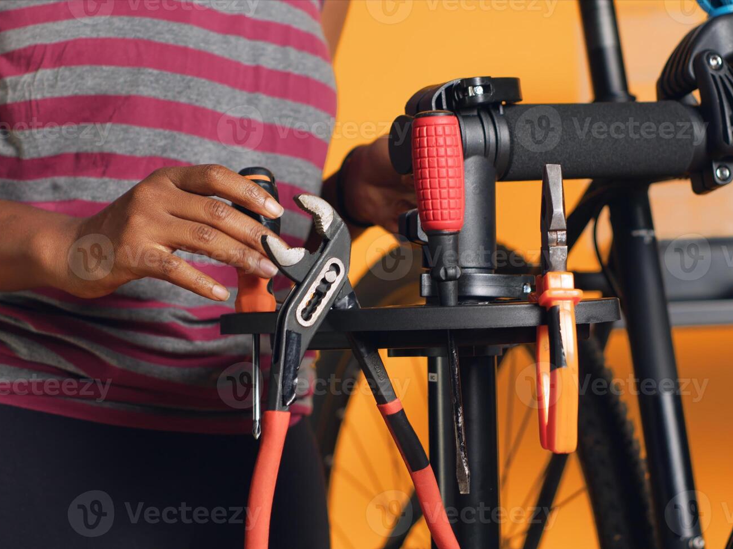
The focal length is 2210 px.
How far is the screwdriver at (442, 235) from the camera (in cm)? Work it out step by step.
Opposite edges: (451, 114), (458, 491)
Real size across the view ≈ 27.6 cm
Size in the image = √((458 - 451)² + (491 - 114)²) = 377 px
Depth = focal length · real size / size in the image = 2210 · 27.6 / 377 = 161.8 cm
